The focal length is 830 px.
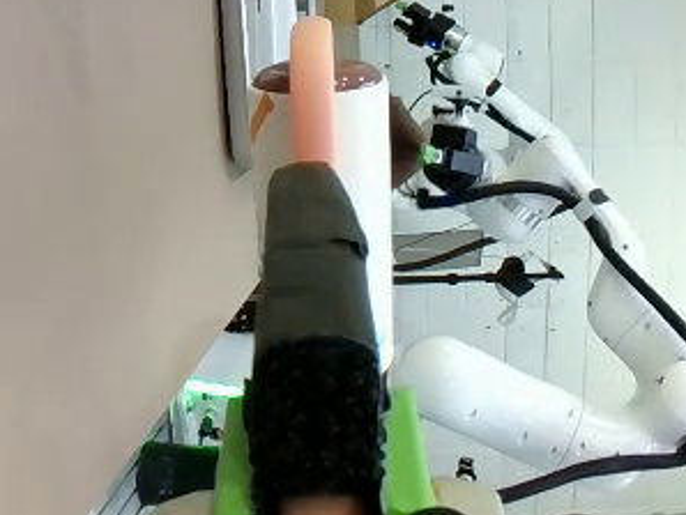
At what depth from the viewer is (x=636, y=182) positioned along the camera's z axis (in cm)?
400.9

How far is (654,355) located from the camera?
1062 millimetres

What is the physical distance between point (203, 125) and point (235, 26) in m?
0.121

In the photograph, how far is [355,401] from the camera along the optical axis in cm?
11.7

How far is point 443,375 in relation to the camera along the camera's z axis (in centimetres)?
103.7

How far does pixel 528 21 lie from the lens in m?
3.967

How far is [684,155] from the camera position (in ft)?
12.793

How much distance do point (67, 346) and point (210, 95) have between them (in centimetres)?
35.7

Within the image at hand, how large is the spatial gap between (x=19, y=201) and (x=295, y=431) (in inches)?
12.91

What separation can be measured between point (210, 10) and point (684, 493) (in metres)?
4.409

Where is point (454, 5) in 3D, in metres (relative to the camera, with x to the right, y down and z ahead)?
(0.571, -1.267, 4.037)

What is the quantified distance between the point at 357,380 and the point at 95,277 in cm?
40.9

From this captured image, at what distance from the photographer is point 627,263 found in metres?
1.113

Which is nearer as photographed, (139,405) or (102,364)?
(102,364)

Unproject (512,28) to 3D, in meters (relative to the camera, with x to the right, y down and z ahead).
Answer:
(0.855, -1.141, 3.998)

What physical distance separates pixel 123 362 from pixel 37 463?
0.131 meters

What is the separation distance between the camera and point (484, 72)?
2.299 meters

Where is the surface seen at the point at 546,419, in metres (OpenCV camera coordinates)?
(0.262, 0.208, 1.031)

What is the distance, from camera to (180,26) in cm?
65.8
